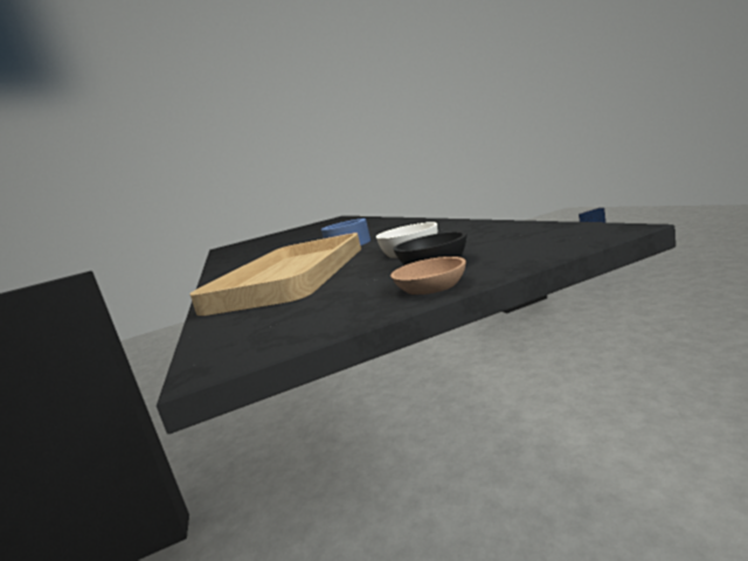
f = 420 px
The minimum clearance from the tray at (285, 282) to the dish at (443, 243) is 11.4 centimeters.
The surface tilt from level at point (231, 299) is 90 degrees.
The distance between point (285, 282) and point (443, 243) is 23.1 centimeters.
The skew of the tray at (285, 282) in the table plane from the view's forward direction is 15 degrees.
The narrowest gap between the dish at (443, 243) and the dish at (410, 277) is 1.5 centimeters.
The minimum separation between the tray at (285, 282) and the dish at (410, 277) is 13.6 centimeters.
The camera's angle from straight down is 76 degrees.
